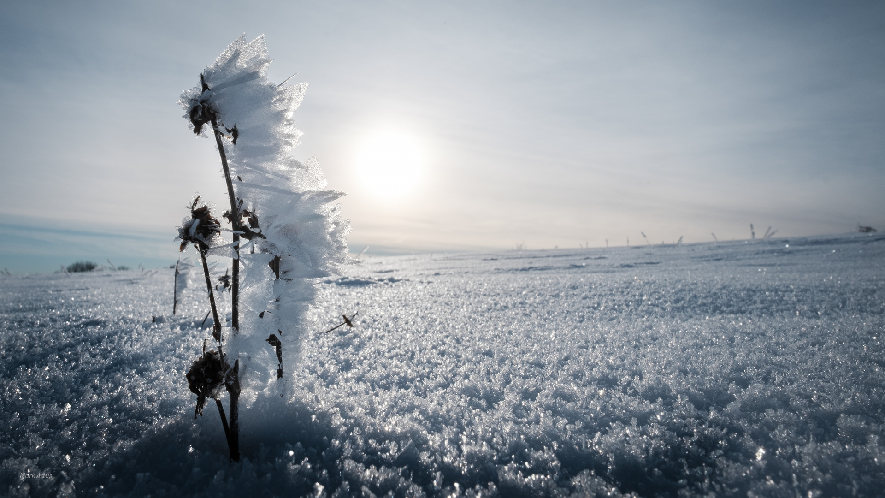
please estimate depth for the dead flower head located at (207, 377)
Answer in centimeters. 18 cm.
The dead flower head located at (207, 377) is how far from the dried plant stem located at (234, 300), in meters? 0.03 m or so.
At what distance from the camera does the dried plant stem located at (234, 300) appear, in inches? Somewhere near 8 in.
